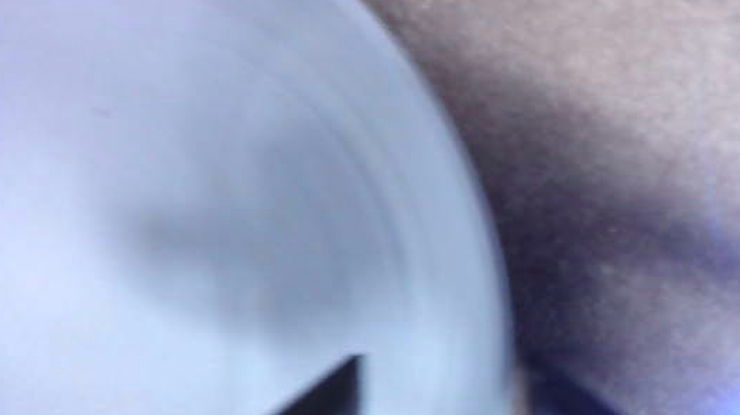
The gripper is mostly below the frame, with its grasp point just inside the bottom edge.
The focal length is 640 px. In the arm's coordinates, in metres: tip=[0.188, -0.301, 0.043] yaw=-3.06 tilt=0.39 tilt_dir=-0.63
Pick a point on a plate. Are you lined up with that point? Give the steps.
Plate: pixel (195, 185)
Where the gripper would land: (481, 361)
Gap right in the picture: about -0.075 m
Gap up in the picture: about 0.041 m
Picture right, in the arm's axes = (cos(yaw), sin(yaw)) = (cos(-3.06), sin(-3.06)) = (-0.997, -0.082)
Picture up, in the arm's axes = (-sin(yaw), cos(yaw)) = (0.082, -0.997)
Move = gap right * picture right + gap up * picture up = -0.075 * (-0.997, -0.082) + 0.041 * (0.082, -0.997) = (0.078, -0.035) m
New position = tip + move = (0.188, -0.301) + (0.078, -0.035) = (0.266, -0.336) m
Length of the move = sqrt(0.078^2 + (-0.035)^2) = 0.085 m
Lined up (within 0.02 m)? 0.085 >= 0.02, so no
